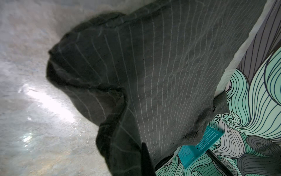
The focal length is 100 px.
### From where this photo was taken, how far away is the fabric at (159, 68)?
12.7 centimetres

### From where this photo was taken, how far away is the point at (89, 157)?
18.6 centimetres

### From where this photo was taken, how far away is the point at (173, 148)?
51.8 centimetres

### From where this photo was taken, how far away is the point at (85, 134)?
14.9 centimetres

### From where this photo was taken, how far away is the point at (180, 61)?
13.8 centimetres

